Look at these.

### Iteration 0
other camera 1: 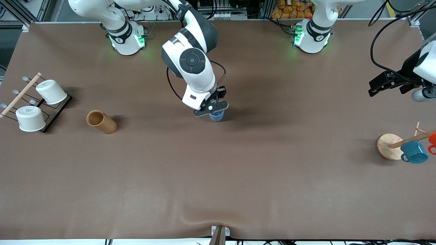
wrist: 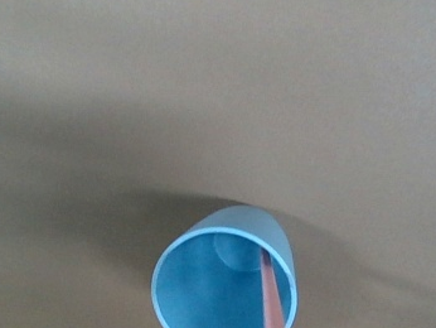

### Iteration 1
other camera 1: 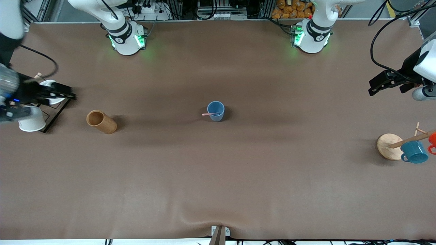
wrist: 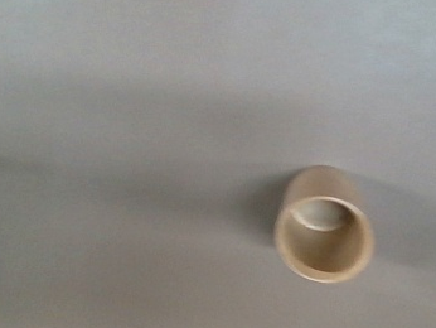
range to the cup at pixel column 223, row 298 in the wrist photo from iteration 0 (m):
0.33
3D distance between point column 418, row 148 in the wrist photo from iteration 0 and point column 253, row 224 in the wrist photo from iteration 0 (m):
0.13
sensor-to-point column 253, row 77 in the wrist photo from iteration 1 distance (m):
0.52
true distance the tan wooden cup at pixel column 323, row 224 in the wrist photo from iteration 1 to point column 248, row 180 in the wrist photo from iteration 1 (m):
0.10
